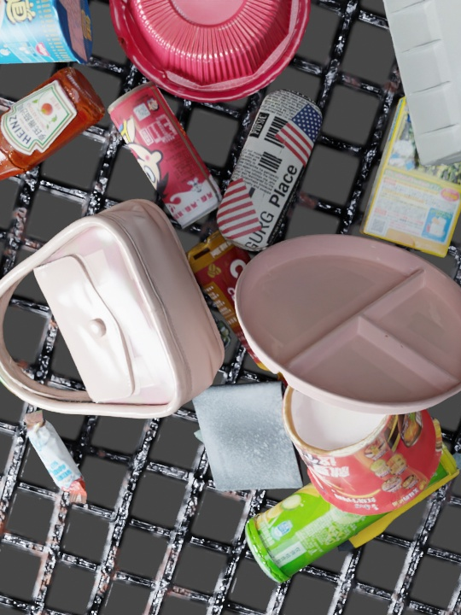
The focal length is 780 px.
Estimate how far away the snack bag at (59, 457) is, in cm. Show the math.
Edge pixels: (28, 412), (83, 503)
True size across the line of sight ~ 10.8 cm
Size in pixels = sqrt((83 - 28)**2 + (503 - 412)**2) = 106 px
Depth = focal length * true size / size in pixels = 780 * 10.8 / 106 = 79.5 cm
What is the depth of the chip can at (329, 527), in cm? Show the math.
Edge pixels: (254, 556), (460, 456)
True size across the line of sight ~ 23.7 cm
Size in pixels = sqrt((460 - 254)**2 + (556 - 456)**2) = 229 px
Depth = focal length * true size / size in pixels = 780 * 23.7 / 229 = 80.7 cm
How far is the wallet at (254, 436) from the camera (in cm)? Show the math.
Edge pixels: (193, 400), (302, 485)
True size across the line of sight ~ 14.0 cm
Size in pixels = sqrt((302 - 193)**2 + (485 - 400)**2) = 138 px
Depth = focal length * true size / size in pixels = 780 * 14.0 / 138 = 79.1 cm
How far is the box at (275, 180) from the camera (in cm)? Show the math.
Edge pixels: (301, 94), (236, 246)
True size across the line of sight ~ 15.8 cm
Size in pixels = sqrt((301 - 236)**2 + (246 - 94)**2) = 165 px
Depth = focal length * true size / size in pixels = 780 * 15.8 / 165 = 74.7 cm
